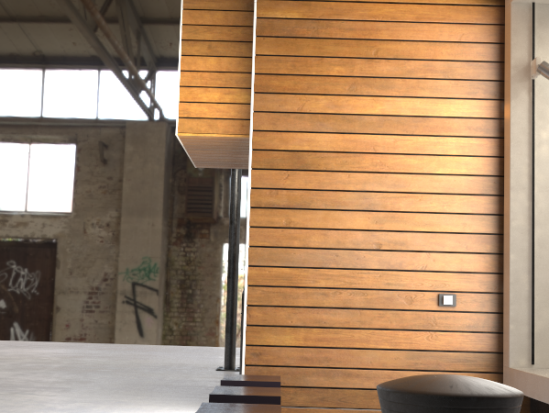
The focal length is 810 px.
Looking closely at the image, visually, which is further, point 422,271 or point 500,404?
point 422,271

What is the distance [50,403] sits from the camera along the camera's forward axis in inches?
252

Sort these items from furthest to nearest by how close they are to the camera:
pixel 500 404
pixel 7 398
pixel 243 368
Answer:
pixel 7 398 → pixel 243 368 → pixel 500 404

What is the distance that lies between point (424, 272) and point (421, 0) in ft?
6.25

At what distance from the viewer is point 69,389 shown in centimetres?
745

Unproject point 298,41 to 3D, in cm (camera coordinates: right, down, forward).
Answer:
(17, -115, 572)

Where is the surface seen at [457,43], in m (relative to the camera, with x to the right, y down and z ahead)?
(1.28, -1.14, 5.71)

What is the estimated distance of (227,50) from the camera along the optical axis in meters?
6.93

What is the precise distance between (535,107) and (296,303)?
2076 millimetres

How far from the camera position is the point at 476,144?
5619mm

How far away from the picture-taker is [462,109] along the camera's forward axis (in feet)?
18.5

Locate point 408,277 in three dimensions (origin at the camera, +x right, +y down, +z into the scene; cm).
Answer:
(91, 48, 551)

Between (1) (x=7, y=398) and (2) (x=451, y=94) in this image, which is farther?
(1) (x=7, y=398)

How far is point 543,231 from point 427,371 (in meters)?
1.21

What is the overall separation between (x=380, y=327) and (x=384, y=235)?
624 millimetres

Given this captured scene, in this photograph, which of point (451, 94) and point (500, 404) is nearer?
point (500, 404)

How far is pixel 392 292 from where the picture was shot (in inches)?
216

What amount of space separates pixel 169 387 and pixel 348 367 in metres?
2.96

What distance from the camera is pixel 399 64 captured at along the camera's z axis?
5.69m

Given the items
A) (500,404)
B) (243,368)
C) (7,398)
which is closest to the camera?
(500,404)

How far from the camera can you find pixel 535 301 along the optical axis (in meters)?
5.30

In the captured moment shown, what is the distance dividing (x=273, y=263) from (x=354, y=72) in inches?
56.8

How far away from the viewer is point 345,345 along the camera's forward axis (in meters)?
5.45
